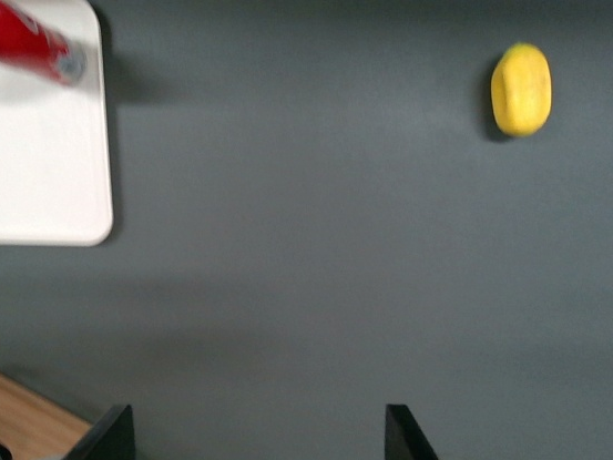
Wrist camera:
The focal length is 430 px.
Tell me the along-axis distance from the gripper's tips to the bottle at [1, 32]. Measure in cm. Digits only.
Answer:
21.2
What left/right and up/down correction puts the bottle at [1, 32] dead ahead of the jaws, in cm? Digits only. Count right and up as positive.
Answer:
-21.5, 21.6
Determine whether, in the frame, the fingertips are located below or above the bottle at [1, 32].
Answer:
below
